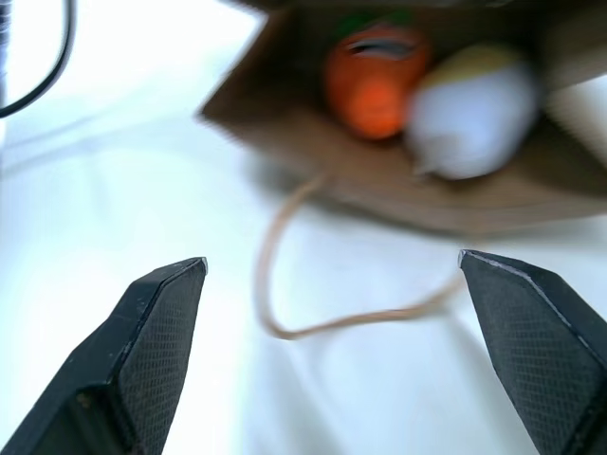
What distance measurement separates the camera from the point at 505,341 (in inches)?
3.19

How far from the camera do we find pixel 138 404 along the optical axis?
0.205 ft

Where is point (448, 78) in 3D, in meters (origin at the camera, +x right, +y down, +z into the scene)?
(0.076, -0.075, 0.188)

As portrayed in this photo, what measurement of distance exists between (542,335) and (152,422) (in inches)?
2.88

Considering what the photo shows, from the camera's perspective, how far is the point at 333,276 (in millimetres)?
183

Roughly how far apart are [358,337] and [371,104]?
4.70 inches

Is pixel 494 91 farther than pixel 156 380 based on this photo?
Yes

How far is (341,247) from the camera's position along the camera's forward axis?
19.4 cm

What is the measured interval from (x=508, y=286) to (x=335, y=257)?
0.371 ft

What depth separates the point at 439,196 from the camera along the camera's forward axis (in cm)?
18.9

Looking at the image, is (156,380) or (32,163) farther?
(32,163)

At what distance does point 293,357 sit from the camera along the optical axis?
0.163 meters

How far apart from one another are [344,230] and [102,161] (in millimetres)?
179

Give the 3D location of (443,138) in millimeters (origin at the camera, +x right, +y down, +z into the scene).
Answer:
(72, -44, 185)

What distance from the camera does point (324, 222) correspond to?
0.671ft

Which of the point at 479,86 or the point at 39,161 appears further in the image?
the point at 39,161

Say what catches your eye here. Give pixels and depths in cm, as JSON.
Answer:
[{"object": "white toy", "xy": [471, 122], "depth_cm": 17.9}]

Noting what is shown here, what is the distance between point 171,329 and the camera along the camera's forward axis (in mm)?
77
